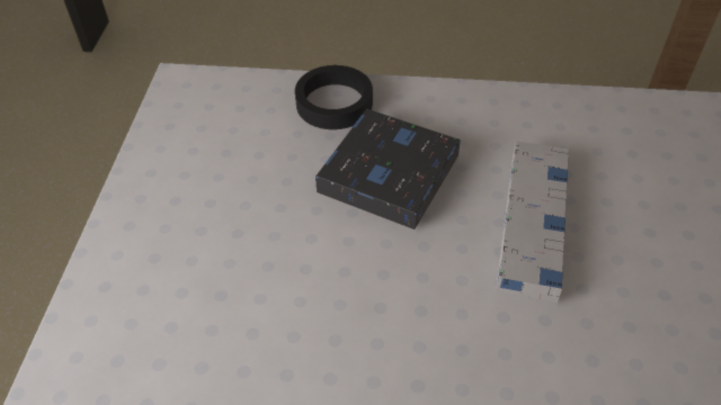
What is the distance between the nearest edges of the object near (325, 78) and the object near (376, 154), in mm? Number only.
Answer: 9
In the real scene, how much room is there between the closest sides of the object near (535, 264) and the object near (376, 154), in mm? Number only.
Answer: 63
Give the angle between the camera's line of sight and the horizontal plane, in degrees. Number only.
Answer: 49
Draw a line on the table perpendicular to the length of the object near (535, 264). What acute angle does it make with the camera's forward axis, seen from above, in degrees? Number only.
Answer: 77
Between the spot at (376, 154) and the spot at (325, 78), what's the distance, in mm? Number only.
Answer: 172
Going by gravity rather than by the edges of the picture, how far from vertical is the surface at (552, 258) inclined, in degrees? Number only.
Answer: 90
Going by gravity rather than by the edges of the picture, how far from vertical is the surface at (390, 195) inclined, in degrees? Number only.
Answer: 90
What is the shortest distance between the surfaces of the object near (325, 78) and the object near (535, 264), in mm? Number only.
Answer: 187
